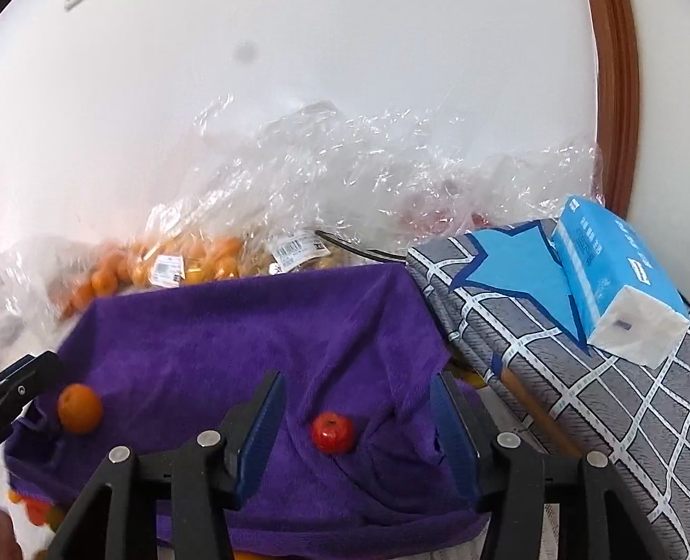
**How far back from the lens is the tomato at (333, 433)?
[A] 6.0 inches
[B] 25.5 inches
[C] 52.4 inches
[D] 12.4 inches**
[A] 6.0 inches

**Order pixel (407, 141) and the towel at (228, 338) by distance to the camera: which is closest?
[A] the towel at (228, 338)
[B] pixel (407, 141)**
[A] the towel at (228, 338)

**Compute the depth of the tissue pack at (615, 282) in camera coordinates.
[A] 1.3 inches
[B] 2.7 inches
[C] 0.6 inches
[D] 5.8 inches**
[D] 5.8 inches

**How far is pixel (410, 532) from me, looking through this camera?
[A] 3.7 inches
[B] 1.4 inches
[C] 2.2 inches**
[A] 3.7 inches

**Give me the depth of pixel (277, 302).
[A] 10.4 inches
[B] 5.4 inches**
[A] 10.4 inches

**Work out how far pixel (458, 193) is from the camera's viewpoint.
[A] 40.2 inches
[B] 13.4 inches
[C] 7.8 inches
[D] 23.2 inches**
[B] 13.4 inches

